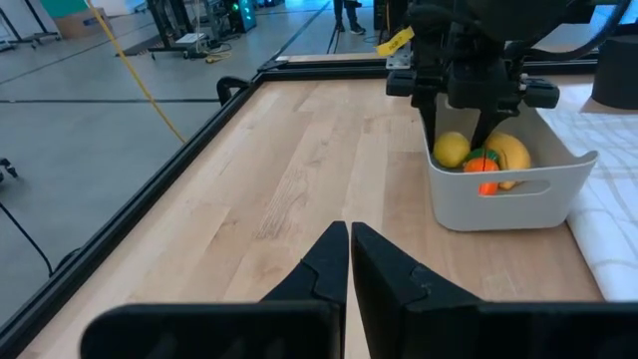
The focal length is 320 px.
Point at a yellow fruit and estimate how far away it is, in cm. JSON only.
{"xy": [451, 150], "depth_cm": 37.7}
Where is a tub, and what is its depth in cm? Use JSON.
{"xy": [498, 203], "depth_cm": 30.0}
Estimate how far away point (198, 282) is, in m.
0.331
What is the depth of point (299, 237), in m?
0.365
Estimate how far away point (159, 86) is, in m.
3.682
